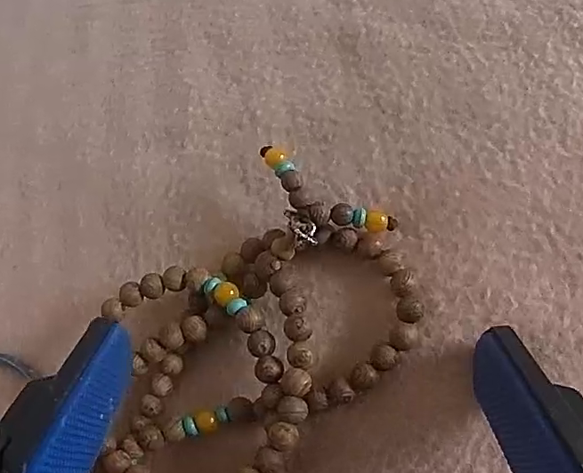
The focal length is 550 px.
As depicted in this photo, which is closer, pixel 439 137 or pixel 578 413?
pixel 578 413

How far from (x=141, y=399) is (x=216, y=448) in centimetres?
2.5

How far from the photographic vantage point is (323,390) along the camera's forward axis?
0.128 metres

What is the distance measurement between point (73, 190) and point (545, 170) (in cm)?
14.8

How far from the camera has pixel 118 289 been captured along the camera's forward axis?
0.519ft

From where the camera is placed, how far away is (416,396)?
0.404 feet

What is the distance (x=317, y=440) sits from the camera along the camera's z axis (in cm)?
12.7

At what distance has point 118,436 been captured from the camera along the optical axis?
13.8 cm

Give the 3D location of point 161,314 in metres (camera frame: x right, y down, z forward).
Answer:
(-0.036, 0.022, 0.149)

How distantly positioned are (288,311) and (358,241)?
0.083ft

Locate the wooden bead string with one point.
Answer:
(264, 380)

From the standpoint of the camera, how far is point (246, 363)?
13.8 centimetres

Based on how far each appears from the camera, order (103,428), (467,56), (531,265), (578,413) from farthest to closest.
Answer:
(467,56) > (531,265) > (103,428) > (578,413)

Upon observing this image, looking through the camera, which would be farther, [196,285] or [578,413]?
[196,285]

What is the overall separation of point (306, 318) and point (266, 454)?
0.117 ft

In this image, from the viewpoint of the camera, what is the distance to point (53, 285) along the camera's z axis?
6.55 inches

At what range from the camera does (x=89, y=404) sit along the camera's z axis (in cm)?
9.5

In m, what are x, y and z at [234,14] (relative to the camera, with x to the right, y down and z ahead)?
(-0.021, -0.079, 0.185)
